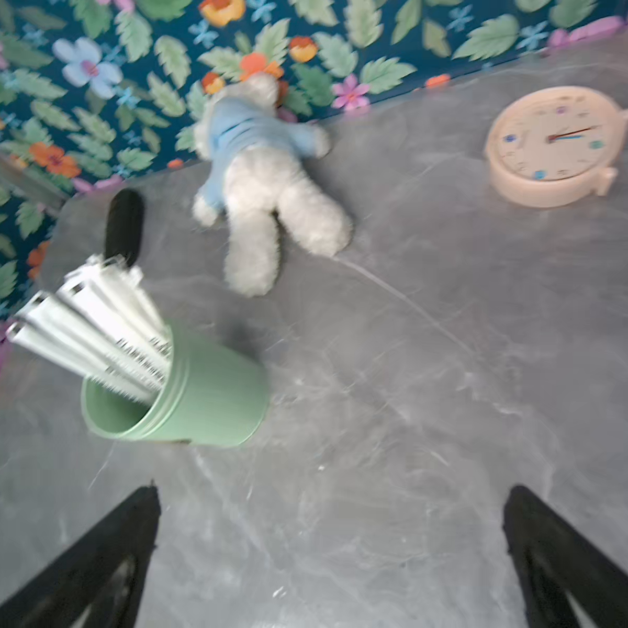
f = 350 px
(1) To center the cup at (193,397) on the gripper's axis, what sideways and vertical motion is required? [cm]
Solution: left 11.6cm; down 12.1cm
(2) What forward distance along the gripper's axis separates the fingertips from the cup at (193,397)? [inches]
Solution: around 7.2in
